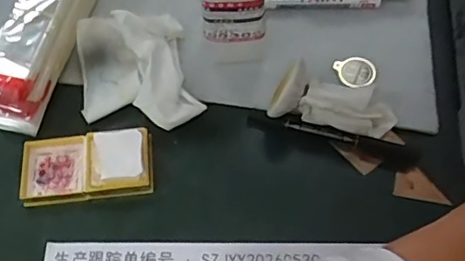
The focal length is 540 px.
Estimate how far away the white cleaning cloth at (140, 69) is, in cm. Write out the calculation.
Edges: (83, 105), (206, 106)
Real span ≈ 10.8 cm
Span in pixels = √((206 - 83)² + (106 - 105)²) = 123 px
Distance from the camera = focal length × real span / span in pixels = 540 × 10.8 / 123 = 47.4 cm
